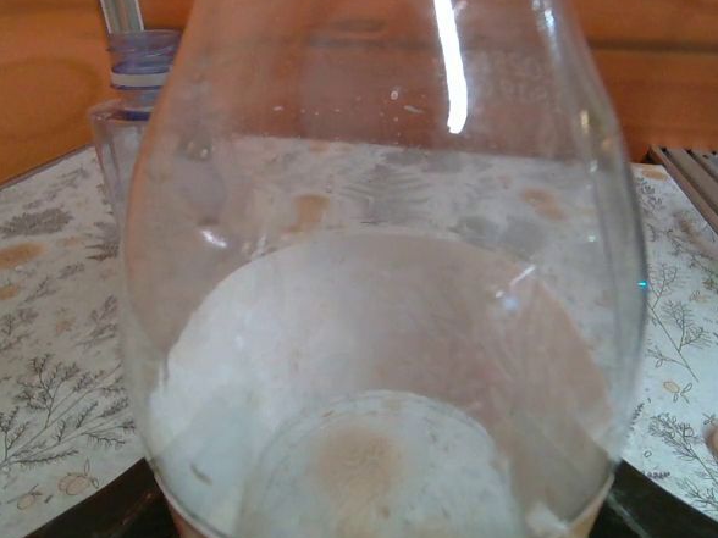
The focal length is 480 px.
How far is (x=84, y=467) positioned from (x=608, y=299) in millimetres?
329

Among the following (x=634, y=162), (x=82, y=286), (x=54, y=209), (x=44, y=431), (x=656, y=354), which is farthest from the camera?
(x=634, y=162)

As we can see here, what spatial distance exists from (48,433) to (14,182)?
390 mm

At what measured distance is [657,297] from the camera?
341 mm

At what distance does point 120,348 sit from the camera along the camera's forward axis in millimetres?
298

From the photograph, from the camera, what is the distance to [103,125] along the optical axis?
186 millimetres

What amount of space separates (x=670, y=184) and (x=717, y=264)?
0.555 feet

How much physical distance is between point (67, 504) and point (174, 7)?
2.126 feet

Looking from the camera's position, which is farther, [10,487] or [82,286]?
[82,286]

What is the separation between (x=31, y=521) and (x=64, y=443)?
0.039 metres

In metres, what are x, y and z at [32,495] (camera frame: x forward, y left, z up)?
(0.220, 0.149, -0.103)

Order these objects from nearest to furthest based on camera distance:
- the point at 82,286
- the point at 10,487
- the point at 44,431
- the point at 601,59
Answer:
the point at 10,487 < the point at 44,431 < the point at 82,286 < the point at 601,59

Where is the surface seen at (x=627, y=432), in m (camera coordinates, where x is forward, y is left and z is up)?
(0.242, -0.138, -0.084)

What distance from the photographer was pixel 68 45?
61.8 centimetres

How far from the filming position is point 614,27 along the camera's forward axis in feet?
1.779

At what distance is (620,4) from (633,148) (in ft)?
0.578

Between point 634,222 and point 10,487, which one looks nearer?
point 10,487

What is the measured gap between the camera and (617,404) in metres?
0.254

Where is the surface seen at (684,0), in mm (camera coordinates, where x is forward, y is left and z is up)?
(515, -365, 301)

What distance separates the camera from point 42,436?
0.247 m

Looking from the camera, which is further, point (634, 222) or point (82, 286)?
point (634, 222)

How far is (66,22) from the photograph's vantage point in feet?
1.998

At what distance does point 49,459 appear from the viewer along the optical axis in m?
0.235
